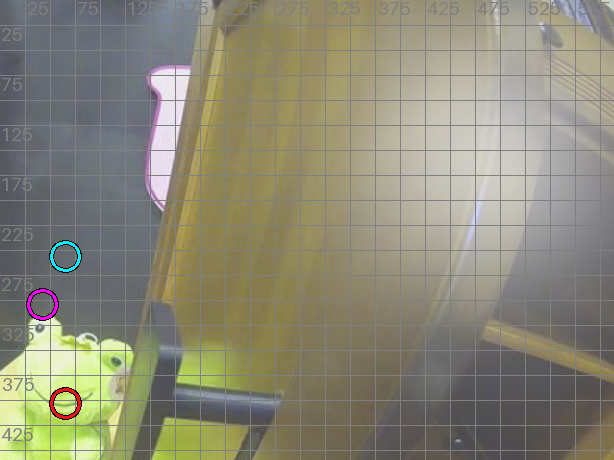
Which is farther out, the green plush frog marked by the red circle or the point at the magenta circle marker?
point at the magenta circle marker
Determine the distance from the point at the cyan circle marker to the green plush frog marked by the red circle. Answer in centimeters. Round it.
32
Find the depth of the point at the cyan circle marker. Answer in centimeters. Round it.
63
